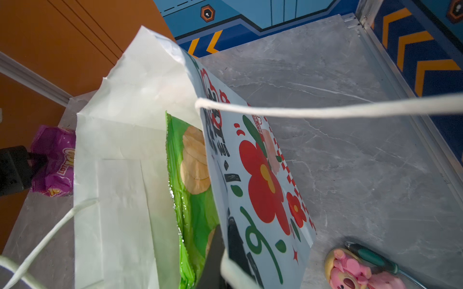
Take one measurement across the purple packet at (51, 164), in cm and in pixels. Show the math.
True size ≈ 13.8 cm
Edge pixels: (50, 196), (54, 127)
Size in the image = √((54 - 50)² + (196 - 127)²) = 69 px
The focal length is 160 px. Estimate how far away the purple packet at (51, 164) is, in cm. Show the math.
Depth = focal length × true size / size in the image = 160 × 13.8 / 69 = 32.0 cm
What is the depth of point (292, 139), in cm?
38.0
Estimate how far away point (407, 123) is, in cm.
32.8
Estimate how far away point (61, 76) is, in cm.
66.5
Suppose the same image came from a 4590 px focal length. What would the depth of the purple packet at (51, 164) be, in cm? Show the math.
Depth = focal length × true size / size in the image = 4590 × 13.8 / 69 = 918.0 cm
